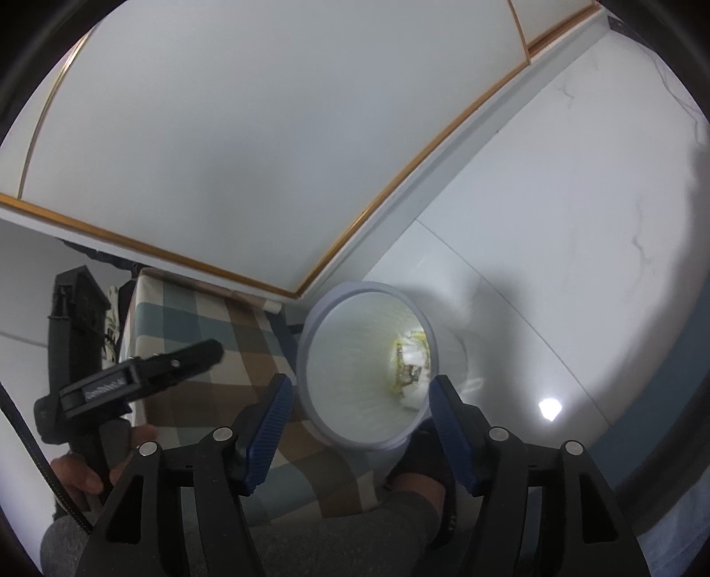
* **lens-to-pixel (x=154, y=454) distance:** 5.5 centimetres.
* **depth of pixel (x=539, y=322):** 39.4 centimetres.
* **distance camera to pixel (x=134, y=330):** 29.1 centimetres.
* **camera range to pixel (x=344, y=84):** 27.7 centimetres.
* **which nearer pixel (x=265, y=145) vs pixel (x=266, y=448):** Pixel (x=266, y=448).
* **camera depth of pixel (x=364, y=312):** 38.4 centimetres.
